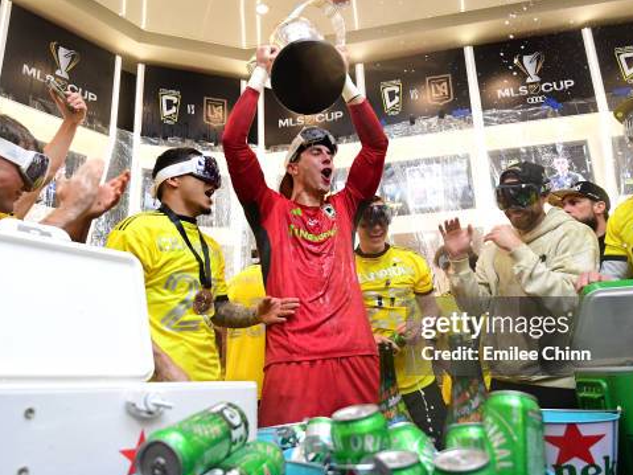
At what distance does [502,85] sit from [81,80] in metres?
1.88

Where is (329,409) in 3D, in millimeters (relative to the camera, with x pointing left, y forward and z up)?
(-34, 1318, -442)

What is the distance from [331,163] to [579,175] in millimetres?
1131

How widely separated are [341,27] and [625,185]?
1.28 m

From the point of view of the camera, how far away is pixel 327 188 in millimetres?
1634

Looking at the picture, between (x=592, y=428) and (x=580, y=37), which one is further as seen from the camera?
(x=580, y=37)

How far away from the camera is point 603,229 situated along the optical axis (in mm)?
2018

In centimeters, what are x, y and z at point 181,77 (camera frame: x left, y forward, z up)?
(63, 245, 75)

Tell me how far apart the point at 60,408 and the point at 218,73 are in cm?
210

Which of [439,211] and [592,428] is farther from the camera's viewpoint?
[439,211]

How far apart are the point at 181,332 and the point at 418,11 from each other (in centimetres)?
170

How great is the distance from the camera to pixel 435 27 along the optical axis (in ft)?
7.46

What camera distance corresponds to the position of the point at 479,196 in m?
2.13

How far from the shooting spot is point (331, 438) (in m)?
0.55

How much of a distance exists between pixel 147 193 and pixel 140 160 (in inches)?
6.0

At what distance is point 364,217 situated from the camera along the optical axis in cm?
218

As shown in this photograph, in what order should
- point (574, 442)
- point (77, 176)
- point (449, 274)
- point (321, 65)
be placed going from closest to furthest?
point (574, 442) < point (321, 65) < point (77, 176) < point (449, 274)

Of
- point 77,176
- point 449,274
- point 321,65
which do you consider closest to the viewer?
point 321,65

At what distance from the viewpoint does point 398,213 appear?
2220mm

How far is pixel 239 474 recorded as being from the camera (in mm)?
464

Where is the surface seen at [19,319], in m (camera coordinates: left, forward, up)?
(0.40, 0.70, -0.11)

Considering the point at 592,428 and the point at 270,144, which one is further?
the point at 270,144

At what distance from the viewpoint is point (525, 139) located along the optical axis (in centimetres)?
217
